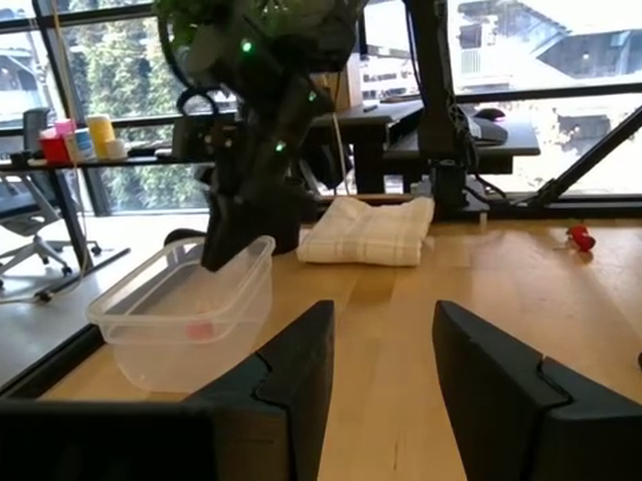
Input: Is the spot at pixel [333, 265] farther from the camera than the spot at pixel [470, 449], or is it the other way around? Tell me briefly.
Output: The spot at pixel [333, 265].
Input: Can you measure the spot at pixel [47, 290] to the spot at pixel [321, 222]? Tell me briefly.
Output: roughly 266.7cm
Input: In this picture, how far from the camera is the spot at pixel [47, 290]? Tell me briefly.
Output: Looks like 271.5cm.
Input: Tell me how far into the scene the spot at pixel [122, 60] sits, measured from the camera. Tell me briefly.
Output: Its depth is about 336.0cm.
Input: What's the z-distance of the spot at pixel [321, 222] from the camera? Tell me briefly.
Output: The depth is 65.5cm.
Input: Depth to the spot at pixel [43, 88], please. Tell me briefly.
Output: About 358.7cm.
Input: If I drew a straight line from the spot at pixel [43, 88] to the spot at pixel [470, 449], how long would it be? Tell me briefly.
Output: Approximately 434.9cm.
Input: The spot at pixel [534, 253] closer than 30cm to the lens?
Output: No
